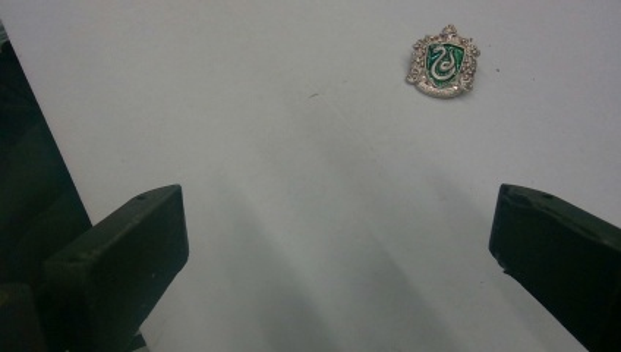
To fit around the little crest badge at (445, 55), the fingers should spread 0.032 m.
